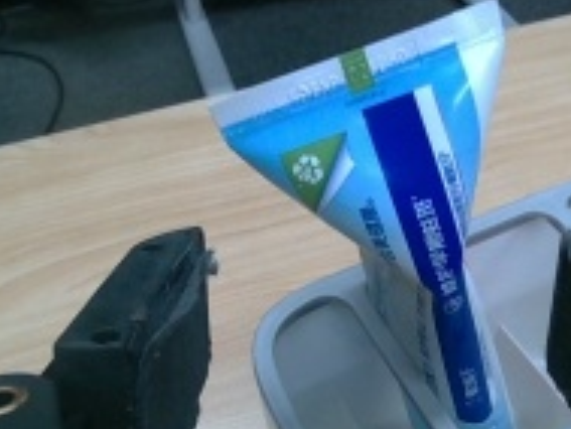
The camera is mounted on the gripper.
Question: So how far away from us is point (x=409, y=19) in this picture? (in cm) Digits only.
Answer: 169.5

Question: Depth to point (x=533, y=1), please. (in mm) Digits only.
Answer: 1784

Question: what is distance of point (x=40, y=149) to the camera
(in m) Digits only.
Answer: 0.416

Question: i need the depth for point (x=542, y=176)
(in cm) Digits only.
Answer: 38.6

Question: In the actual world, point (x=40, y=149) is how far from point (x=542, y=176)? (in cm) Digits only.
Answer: 30.7

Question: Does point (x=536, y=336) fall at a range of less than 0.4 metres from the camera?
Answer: Yes

